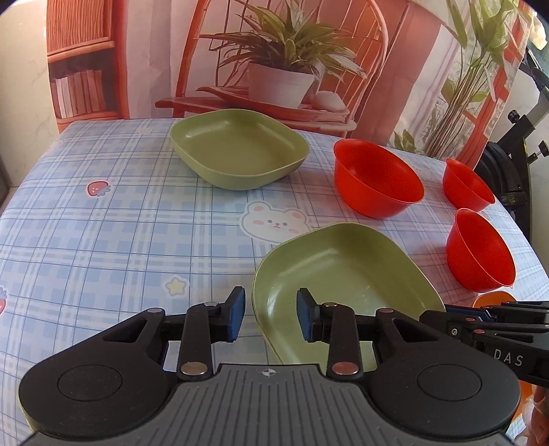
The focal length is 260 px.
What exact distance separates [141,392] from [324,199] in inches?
10.19

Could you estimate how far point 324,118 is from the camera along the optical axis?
0.537 meters

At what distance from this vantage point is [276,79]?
449mm

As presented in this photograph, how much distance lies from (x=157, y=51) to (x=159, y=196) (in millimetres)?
352

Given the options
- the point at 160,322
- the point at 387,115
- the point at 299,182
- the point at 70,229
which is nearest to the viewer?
the point at 160,322

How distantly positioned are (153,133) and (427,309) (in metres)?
0.370

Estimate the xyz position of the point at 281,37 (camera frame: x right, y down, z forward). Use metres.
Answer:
(0.023, -0.365, 0.381)

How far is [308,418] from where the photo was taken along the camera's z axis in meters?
0.042

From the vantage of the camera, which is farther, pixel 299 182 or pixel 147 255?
pixel 299 182

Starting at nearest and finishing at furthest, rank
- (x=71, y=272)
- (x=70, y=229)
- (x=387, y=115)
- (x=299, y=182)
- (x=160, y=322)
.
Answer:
(x=160, y=322)
(x=71, y=272)
(x=70, y=229)
(x=299, y=182)
(x=387, y=115)

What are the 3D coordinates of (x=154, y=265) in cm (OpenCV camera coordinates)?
(-8.8, 2.6, 18.3)

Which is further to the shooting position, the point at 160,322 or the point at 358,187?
the point at 358,187

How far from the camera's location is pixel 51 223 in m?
0.180

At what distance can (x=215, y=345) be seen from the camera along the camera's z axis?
0.506ft

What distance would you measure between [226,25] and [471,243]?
1.738ft

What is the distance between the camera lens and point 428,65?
0.426 meters

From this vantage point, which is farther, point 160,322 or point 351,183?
point 351,183

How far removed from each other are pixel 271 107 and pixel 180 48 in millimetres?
229

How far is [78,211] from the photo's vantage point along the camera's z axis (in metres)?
0.196

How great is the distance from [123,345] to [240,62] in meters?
0.505

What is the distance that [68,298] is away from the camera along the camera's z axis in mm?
144

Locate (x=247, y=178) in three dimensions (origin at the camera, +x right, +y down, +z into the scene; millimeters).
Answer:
(-20, -48, 228)

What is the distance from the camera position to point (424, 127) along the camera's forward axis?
1.886ft
